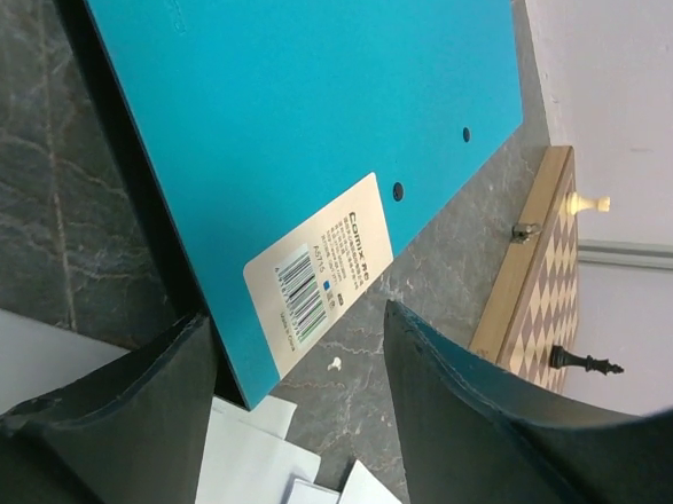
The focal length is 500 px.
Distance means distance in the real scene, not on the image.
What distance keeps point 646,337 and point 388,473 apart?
53.7 cm

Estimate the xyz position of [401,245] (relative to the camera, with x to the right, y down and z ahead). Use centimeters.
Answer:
(2.8, -0.3, 22.1)

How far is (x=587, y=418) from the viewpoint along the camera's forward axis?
65 mm

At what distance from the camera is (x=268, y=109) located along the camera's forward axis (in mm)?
149

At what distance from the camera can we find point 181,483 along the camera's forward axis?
0.102m

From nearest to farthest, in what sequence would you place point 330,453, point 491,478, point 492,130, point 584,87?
point 491,478
point 330,453
point 492,130
point 584,87

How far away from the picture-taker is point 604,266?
0.738 meters

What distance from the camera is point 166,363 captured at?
9.4 cm

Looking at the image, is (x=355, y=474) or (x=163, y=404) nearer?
(x=163, y=404)

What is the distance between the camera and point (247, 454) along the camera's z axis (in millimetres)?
174

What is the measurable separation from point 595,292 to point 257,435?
0.673 metres

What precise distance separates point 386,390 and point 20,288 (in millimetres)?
200

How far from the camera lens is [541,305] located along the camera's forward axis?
1.532 feet

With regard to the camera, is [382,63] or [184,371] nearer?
[184,371]

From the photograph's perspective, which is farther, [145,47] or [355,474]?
[355,474]

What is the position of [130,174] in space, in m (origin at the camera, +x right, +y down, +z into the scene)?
(-0.054, -0.020, 0.126)

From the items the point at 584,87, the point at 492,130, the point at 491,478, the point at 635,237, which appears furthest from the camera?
the point at 635,237

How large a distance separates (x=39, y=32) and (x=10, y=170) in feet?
0.102

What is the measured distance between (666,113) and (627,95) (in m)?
0.043

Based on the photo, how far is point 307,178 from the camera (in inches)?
6.50

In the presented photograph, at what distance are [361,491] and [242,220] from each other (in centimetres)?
17.3

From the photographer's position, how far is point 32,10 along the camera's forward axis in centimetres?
10.3

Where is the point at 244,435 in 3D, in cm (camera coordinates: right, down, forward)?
(-3.3, 6.5, 17.2)
